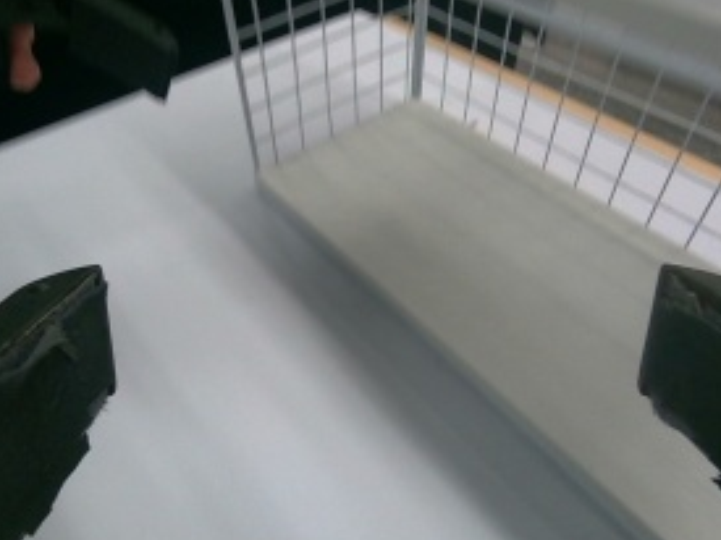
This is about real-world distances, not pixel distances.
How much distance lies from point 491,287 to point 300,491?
0.15 meters

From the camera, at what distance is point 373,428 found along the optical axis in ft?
0.93

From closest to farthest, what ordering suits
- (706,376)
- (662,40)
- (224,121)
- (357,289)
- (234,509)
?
(706,376), (662,40), (234,509), (357,289), (224,121)

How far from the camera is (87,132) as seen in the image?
47.0 cm

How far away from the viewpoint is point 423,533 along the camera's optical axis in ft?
0.82

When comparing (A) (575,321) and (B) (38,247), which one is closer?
(A) (575,321)

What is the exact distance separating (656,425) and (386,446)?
4.80 inches

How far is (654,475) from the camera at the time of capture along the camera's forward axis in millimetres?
250

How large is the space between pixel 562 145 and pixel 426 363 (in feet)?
0.72

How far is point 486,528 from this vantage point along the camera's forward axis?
0.827ft

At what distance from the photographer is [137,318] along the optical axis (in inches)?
13.12

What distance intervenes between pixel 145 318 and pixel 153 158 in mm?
163

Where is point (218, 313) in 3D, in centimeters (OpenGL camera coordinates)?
(-8.4, -2.6, -33.5)

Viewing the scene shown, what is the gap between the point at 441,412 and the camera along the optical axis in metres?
0.29

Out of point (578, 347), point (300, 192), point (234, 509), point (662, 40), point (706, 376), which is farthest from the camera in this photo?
point (300, 192)

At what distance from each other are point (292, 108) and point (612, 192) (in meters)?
0.26

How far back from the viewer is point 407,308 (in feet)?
1.03

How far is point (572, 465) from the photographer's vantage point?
258 millimetres

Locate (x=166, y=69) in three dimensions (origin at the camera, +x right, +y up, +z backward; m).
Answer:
(-0.067, 0.069, -0.191)

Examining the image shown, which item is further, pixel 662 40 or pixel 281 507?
pixel 281 507

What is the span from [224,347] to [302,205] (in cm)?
10.9

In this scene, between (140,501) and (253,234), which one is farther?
(253,234)

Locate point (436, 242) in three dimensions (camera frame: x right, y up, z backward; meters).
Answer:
(0.045, 0.017, -0.348)
